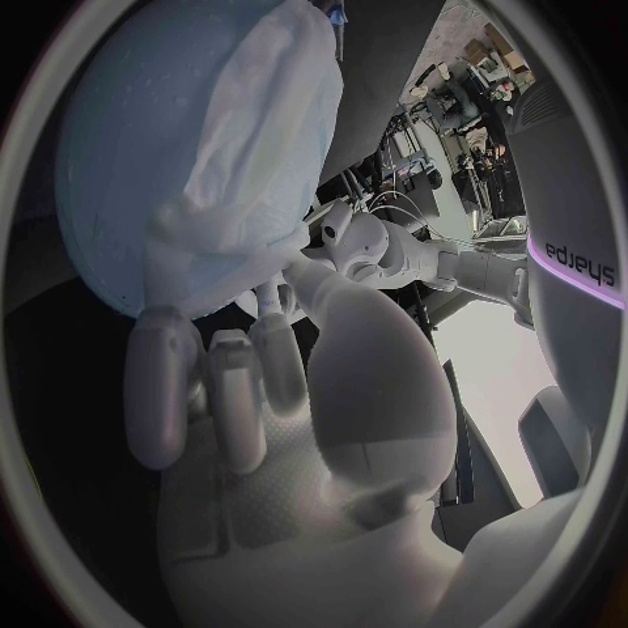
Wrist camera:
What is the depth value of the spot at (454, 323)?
212.3 cm
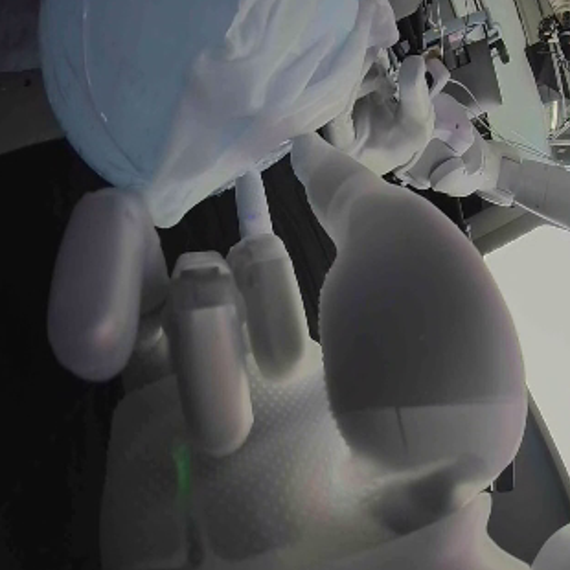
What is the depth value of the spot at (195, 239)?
88.0 cm
